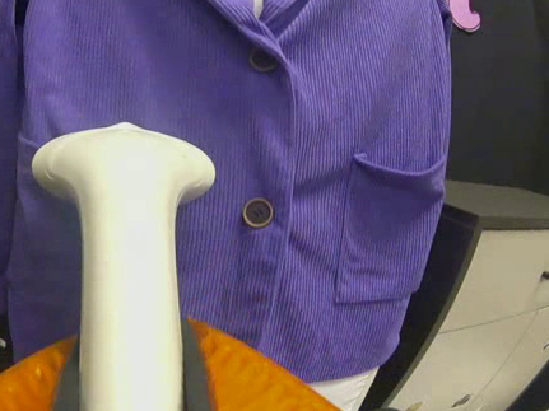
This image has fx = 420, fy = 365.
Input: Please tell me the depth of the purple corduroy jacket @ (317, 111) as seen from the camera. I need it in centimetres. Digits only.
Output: 32.2
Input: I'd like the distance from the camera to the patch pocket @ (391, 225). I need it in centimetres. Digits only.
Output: 36.4
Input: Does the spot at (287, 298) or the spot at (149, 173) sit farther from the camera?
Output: spot at (287, 298)
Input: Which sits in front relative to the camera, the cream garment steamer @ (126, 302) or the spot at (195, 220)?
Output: cream garment steamer @ (126, 302)
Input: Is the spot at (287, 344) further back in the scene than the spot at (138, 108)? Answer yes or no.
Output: yes
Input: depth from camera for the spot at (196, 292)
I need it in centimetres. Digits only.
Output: 32.1
